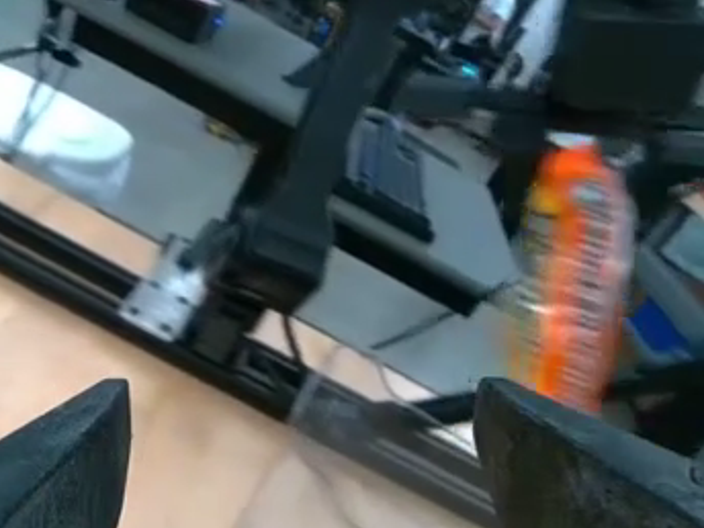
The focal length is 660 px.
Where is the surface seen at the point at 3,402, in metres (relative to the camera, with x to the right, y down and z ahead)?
(-0.242, 0.096, 0.425)

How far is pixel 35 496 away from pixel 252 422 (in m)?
0.506

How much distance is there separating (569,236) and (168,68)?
2.214 feet

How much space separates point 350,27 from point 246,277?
0.202 metres

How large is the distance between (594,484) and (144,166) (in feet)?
8.873

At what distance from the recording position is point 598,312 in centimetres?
31.2

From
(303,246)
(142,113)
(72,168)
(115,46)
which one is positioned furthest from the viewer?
(142,113)

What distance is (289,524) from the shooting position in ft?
1.565

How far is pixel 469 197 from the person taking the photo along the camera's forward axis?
1.275 metres

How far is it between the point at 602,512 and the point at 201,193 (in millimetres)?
2711

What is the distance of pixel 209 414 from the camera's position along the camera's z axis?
53.1 cm

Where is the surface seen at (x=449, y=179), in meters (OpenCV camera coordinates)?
(0.178, -0.160, 1.319)

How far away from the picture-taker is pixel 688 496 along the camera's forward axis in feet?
0.231

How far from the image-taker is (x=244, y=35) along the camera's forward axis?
3.532ft

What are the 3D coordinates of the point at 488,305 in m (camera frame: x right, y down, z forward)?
(0.180, 0.058, 0.941)

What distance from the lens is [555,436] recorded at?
0.283 ft

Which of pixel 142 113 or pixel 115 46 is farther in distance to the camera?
pixel 142 113

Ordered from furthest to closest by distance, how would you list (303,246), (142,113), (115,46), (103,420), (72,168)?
(142,113)
(72,168)
(115,46)
(303,246)
(103,420)

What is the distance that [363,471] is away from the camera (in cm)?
57.7

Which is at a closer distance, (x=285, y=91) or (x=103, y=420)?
(x=103, y=420)

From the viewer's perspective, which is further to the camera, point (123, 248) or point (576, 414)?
point (123, 248)

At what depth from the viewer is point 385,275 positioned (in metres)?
0.999

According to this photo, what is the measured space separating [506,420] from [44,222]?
24.22 inches
